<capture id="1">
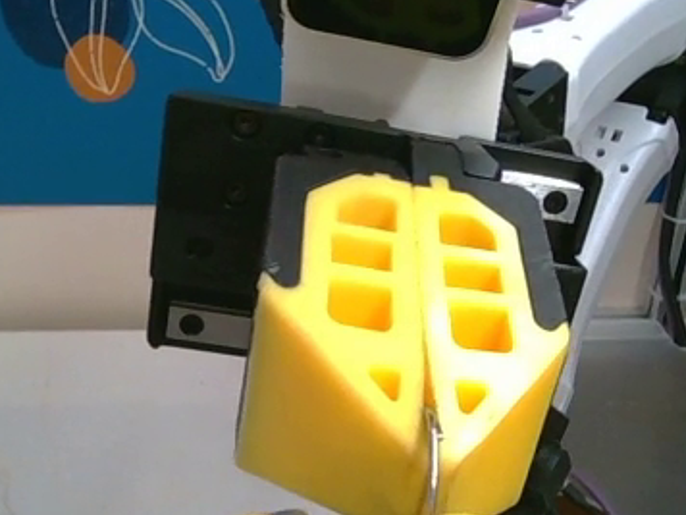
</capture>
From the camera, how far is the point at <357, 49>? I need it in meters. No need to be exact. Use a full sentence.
The range from the camera to the point at <357, 49> is 0.16 meters.
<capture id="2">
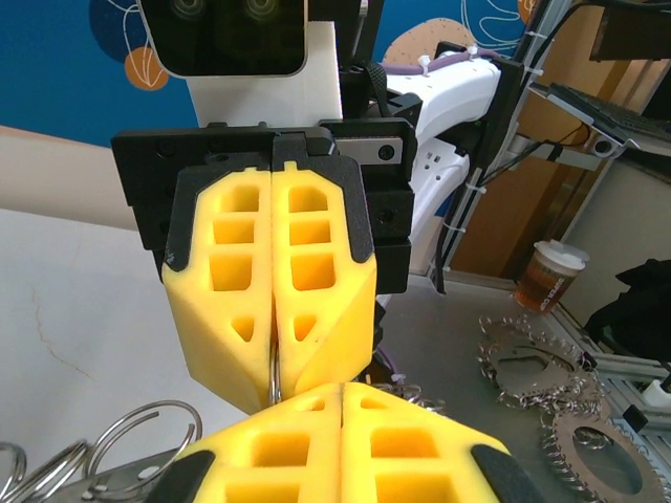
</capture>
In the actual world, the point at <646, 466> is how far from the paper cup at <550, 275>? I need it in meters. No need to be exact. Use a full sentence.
The segment joining the point at <646, 466> and the paper cup at <550, 275> has a length of 0.34 meters.
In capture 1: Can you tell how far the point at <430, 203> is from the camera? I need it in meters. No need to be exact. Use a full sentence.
The point at <430, 203> lies at roughly 0.14 meters from the camera.
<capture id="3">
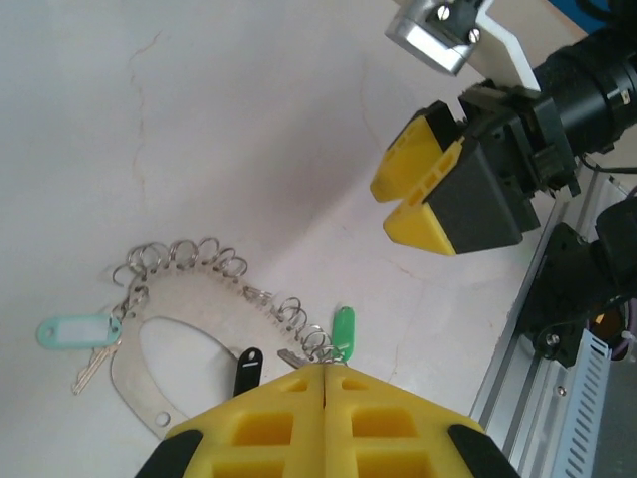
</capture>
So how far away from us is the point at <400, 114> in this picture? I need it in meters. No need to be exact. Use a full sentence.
The camera's distance to the point at <400, 114> comes out to 0.52 meters.
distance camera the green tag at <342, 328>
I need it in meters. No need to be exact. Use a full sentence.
From the lens, the green tag at <342, 328> is about 0.33 meters away.
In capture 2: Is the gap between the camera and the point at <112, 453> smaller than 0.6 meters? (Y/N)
Y.
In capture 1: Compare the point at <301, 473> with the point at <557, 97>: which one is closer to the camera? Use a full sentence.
Between the point at <301, 473> and the point at <557, 97>, the one that comes first in depth is the point at <301, 473>.
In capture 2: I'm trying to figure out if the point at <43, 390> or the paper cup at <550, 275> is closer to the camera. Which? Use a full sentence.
The point at <43, 390> and the paper cup at <550, 275> differ in depth, and the closer of them is the point at <43, 390>.
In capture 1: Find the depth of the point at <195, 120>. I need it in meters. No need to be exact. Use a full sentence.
The camera's distance to the point at <195, 120> comes out to 0.16 meters.
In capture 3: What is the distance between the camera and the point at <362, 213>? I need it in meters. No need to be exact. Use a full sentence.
The distance from the camera to the point at <362, 213> is 0.41 meters.
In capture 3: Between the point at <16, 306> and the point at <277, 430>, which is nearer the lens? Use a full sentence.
Of the point at <277, 430> and the point at <16, 306>, the one in front from the camera's view is the point at <277, 430>.
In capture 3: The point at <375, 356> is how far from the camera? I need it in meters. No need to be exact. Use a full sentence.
The point at <375, 356> appears at a camera distance of 0.34 meters.
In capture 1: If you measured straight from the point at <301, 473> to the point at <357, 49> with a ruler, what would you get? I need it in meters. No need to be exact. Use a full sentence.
The point at <301, 473> and the point at <357, 49> are 0.09 meters apart.
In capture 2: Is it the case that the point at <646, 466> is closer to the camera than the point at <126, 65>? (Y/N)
Y.
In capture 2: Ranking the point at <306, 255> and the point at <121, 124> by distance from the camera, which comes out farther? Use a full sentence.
Of the point at <306, 255> and the point at <121, 124>, the one with the larger depth is the point at <121, 124>.
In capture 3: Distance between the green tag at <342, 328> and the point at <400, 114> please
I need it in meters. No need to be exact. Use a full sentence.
The direct distance between the green tag at <342, 328> and the point at <400, 114> works out to 0.31 meters.
